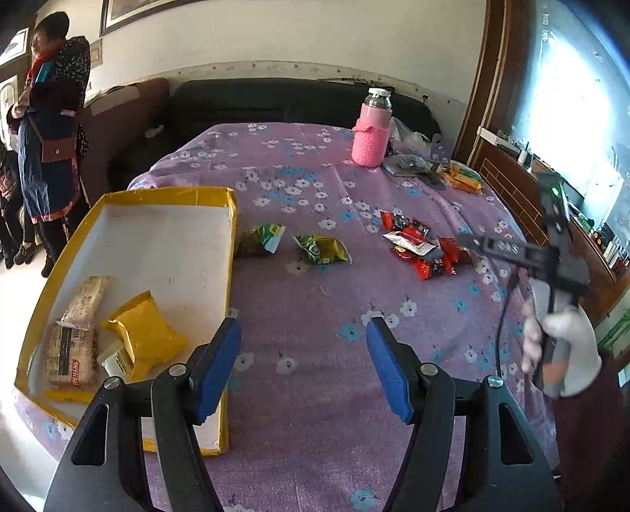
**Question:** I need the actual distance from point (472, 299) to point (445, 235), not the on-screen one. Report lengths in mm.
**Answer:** 132

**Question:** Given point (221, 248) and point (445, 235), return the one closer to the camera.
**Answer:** point (221, 248)

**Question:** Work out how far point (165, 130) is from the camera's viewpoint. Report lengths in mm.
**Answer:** 1259

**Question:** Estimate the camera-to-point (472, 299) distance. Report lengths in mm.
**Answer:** 271

